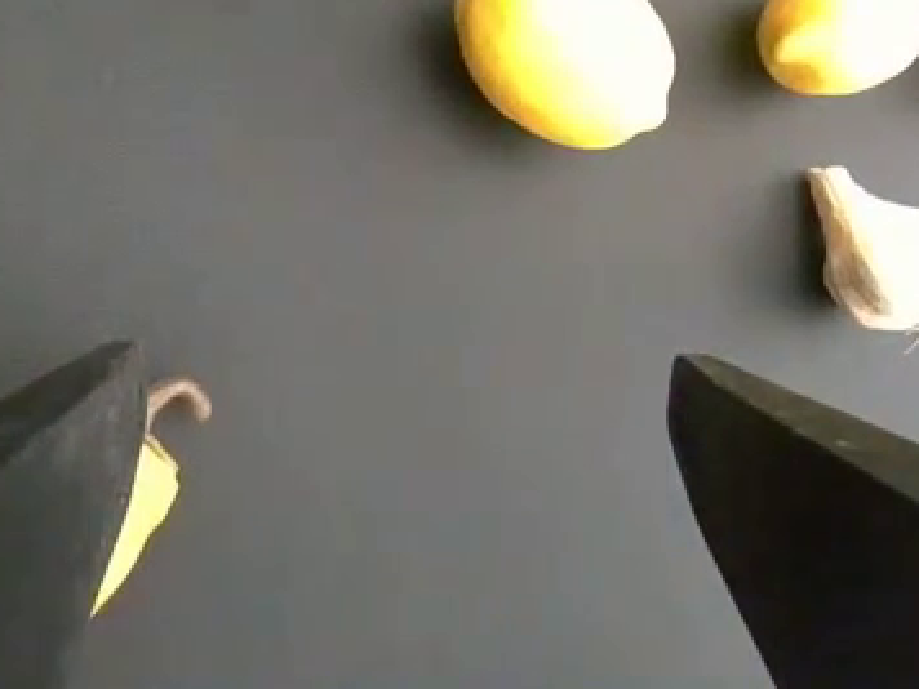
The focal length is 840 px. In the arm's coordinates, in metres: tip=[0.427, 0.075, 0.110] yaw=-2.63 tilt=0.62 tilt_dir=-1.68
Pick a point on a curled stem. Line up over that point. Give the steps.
Curled stem: pixel (181, 393)
Going straight down, the gripper lands at: (202, 364)
Gap right in the image ~ -0.007 m
Gap up in the image ~ -0.006 m
Image right, in the arm's axes = (cos(yaw), sin(yaw)) = (cos(-2.63), sin(-2.63)) = (-0.872, -0.490)
Image up, in the arm's axes = (-sin(yaw), cos(yaw)) = (0.490, -0.872)
Move = gap right * image right + gap up * image up = -0.007 * (-0.872, -0.490) + (-0.006) * (0.490, -0.872) = (0.003, 0.009) m
Target = tip + move = (0.427, 0.075) + (0.003, 0.009) = (0.430, 0.084) m
Length of the move = sqrt(0.003**2 + 0.009**2) = 0.009 m
Lined up to begin with (within 0.02 m)? 0.009 < 0.02, so yes
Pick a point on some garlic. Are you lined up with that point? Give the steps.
Garlic: pixel (894, 251)
Going straight down, the gripper lands at: (202, 364)
Gap right in the image ~ 0.247 m
Gap up in the image ~ 0.041 m
Image right, in the arm's axes = (cos(yaw), sin(yaw)) = (cos(-2.63), sin(-2.63)) = (-0.872, -0.490)
Image up, in the arm's axes = (-sin(yaw), cos(yaw)) = (0.490, -0.872)
Move = gap right * image right + gap up * image up = 0.247 * (-0.872, -0.490) + 0.041 * (0.490, -0.872) = (-0.195, -0.157) m
Target = tip + move = (0.427, 0.075) + (-0.195, -0.157) = (0.232, -0.082) m
Length of the move = sqrt((-0.195)**2 + (-0.157)**2) = 0.250 m
Lined up (within 0.02 m)? 0.250 >= 0.02, so no
